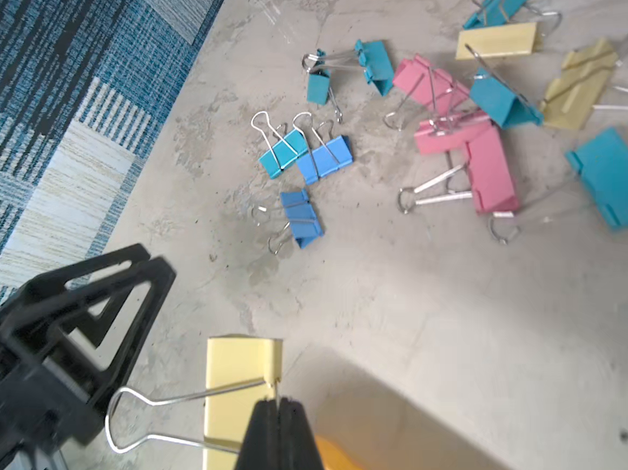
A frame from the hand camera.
Query: If air were blown at the pink clip at column 491, row 181 from the photo's middle outward, which way would the pink clip at column 491, row 181 be pushed, right or left?
Result: right
Query: If this photo were printed as a transparency, would the pink clip at column 491, row 181 appear on the left or right when viewed face-up?
Result: right
Query: If you crop this photo from the top edge downward, is the pink clip at column 491, row 181 the last of the two to be cut away, compared with the yellow clip at column 509, row 39?
Result: yes
Query: Were the photo printed and hung upside down on a wall, which of the pink clip at column 491, row 181 or the yellow clip at column 509, row 39 would be seen nearer the ceiling?
Result: the pink clip
Query: Drag the yellow clip at column 509, row 39 horizontally toward the nearest side edge of the frame. Which of its sides is at the back, right or left?
Result: left
